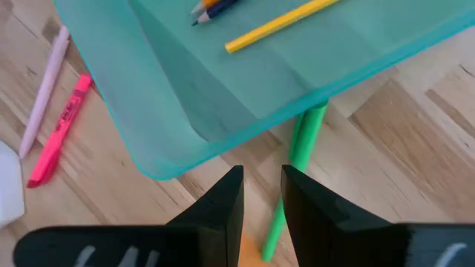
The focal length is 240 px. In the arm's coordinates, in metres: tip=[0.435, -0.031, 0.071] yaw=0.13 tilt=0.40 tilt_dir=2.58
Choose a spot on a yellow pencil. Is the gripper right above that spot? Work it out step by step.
Yellow pencil: pixel (294, 13)
Going straight down, the gripper lands at: (288, 148)
Offset right in the picture ≈ 0.003 m
Offset up in the picture ≈ 0.093 m
Picture right, in the arm's axes = (cos(yaw), sin(yaw)) = (cos(0.13), sin(0.13)) = (0.992, 0.130)
Picture up, in the arm's axes = (-sin(yaw), cos(yaw)) = (-0.130, 0.992)
Move = offset right · picture right + offset up · picture up = 0.003 · (0.992, 0.130) + 0.093 · (-0.130, 0.992) = (-0.009, 0.093) m
Goal = tip + move = (0.435, -0.031) + (-0.009, 0.093) = (0.426, 0.062) m
Distance to move = √((-0.009)² + 0.093²) = 0.093 m
Lined up (within 0.02 m)? 0.093 ≥ 0.02, so no
